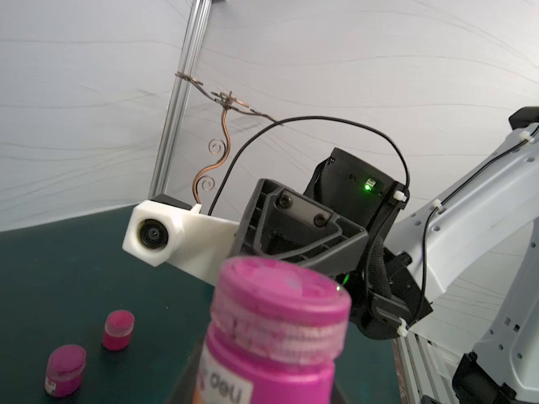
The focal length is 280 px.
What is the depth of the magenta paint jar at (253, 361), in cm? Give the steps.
Physical size ~ 3.3 cm
Edges: (202, 351), (333, 378)
Size in the image = sqrt((333 - 202)**2 + (378 - 351)**2) = 134 px
Distance = focal length * physical size / size in the image = 280 * 3.3 / 134 = 6.9 cm
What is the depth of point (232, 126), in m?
0.735
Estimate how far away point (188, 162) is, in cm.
79.7
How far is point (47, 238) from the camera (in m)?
0.506
